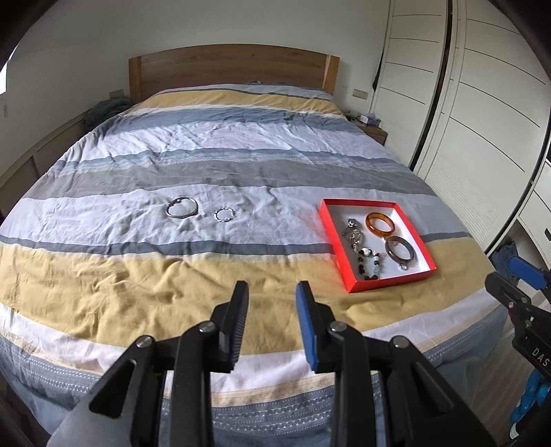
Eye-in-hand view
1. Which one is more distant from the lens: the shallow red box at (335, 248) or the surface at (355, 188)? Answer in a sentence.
Of the shallow red box at (335, 248) and the surface at (355, 188), the one with the larger depth is the surface at (355, 188).
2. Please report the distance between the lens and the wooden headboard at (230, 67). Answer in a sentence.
The z-distance from the camera to the wooden headboard at (230, 67) is 133.3 centimetres.
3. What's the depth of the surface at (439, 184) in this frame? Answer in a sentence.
The distance from the camera to the surface at (439, 184) is 113.5 centimetres.
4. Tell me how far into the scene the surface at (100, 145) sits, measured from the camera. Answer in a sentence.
The surface at (100, 145) is at a depth of 68.0 centimetres.
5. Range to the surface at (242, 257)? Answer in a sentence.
The distance from the camera to the surface at (242, 257) comes out to 35.0 centimetres.
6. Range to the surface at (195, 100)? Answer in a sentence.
The distance from the camera to the surface at (195, 100) comes out to 113.9 centimetres.
